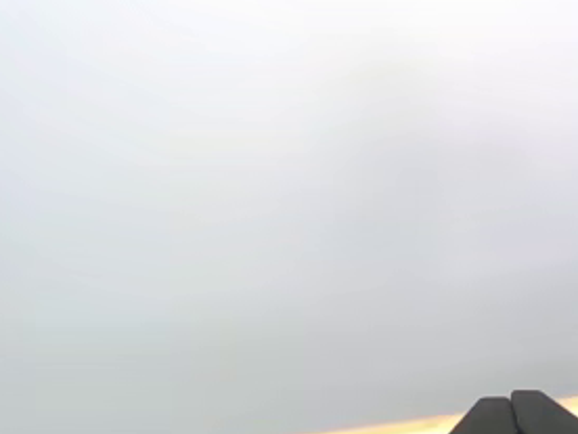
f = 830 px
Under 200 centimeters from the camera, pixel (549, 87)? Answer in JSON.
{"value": true}
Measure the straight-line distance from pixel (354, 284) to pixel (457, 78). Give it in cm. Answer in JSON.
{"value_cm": 27.2}
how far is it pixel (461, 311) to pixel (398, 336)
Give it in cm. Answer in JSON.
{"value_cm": 8.6}
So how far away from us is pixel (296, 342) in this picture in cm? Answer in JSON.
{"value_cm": 100.6}
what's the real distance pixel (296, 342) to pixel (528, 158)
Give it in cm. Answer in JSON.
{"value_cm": 36.1}
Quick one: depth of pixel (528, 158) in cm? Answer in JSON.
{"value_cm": 98.2}
